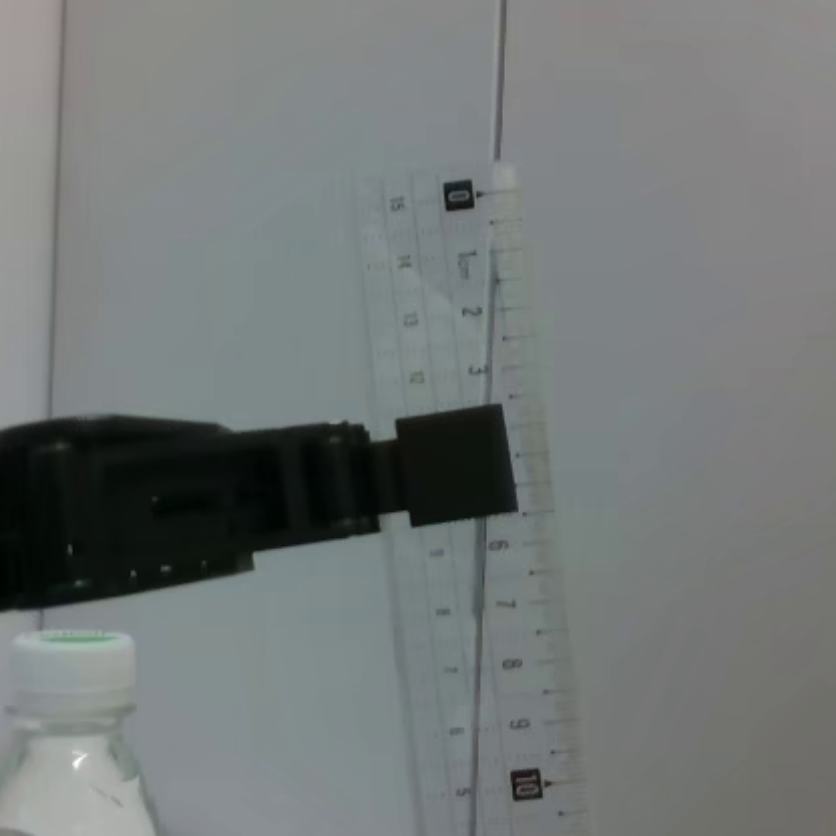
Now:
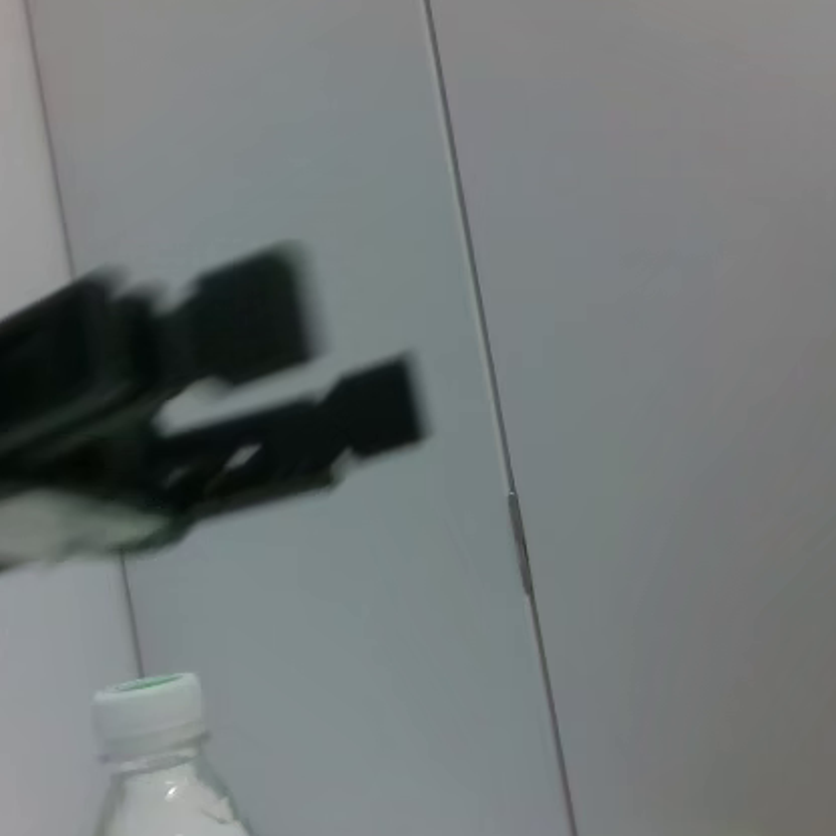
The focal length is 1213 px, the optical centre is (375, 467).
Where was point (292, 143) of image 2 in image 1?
[323, 96]
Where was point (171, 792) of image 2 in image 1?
[78, 762]
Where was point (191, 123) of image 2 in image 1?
[219, 52]
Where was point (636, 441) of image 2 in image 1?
[625, 481]
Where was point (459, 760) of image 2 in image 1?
[363, 771]
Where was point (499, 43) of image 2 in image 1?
[570, 37]
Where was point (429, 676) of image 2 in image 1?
[350, 678]
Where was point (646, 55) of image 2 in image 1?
[725, 82]
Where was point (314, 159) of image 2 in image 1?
[343, 117]
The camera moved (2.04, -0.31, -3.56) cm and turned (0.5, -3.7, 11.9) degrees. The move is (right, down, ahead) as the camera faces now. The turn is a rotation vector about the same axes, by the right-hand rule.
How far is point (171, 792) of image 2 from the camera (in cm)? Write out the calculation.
In image 1: (78, 762)
Lens distortion: small
Corrected for the turn = (78, 762) rotated by (-0.5, 3.7, -11.9) degrees = (226, 816)
Disparity in x = 226 - 171 = 55 px
Pixels from centre = 226 - 375 = -149 px
Depth = (focal length × move right - pixels from centre × move ahead) / disparity = (1213 × 2.04 - (-149) × (-3.56)) / 55 = (2474.52 - 530.44) / 55 = 1944.08 / 55 = 35.3 cm
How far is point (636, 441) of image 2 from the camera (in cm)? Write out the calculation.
In image 1: (625, 481)
Lens distortion: small
Corrected for the turn = (625, 481) rotated by (-0.5, 3.7, -11.9) degrees = (706, 431)
Disparity in x = 706 - 636 = 70 px
Pixels from centre = 706 - 375 = 331 px
Depth = (focal length × move right - pixels from centre × move ahead) / disparity = (1213 × 2.04 - 331 × (-3.56)) / 70 = (2474.52 - (-1178.36)) / 70 = 3652.88 / 70 = 52.2 cm
